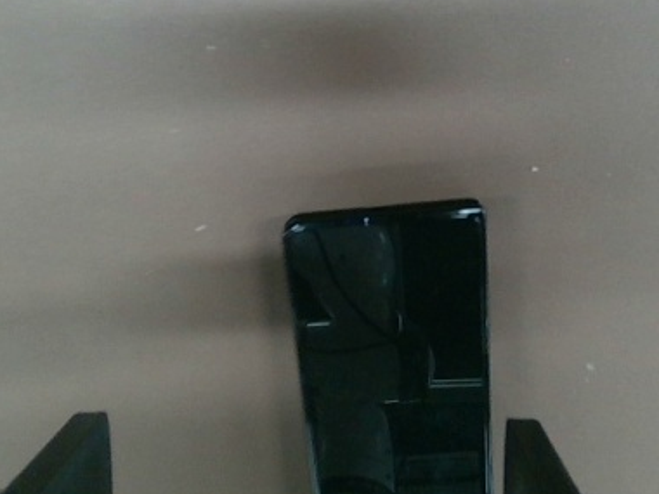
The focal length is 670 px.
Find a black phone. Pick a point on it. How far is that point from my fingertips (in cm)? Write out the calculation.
Where the fingertips would meet: pixel (314, 434), depth ~ 16.4 cm
Black phone: pixel (385, 281), depth ~ 23.8 cm
Ahead = object depth - fingertip depth = 23.8 - 16.4 = 7.4 cm
Right of the fingertips ~ 2.1 cm
Down from the fingertips ~ -2.7 cm
Total distance = sqrt(ahead**2 + right**2 + down**2) = sqrt(7.4**2 + 2.1**2 + (-2.7)**2) = 8.2 cm
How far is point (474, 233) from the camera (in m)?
0.232
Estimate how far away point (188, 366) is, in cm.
25.9
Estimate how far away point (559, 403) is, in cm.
27.1
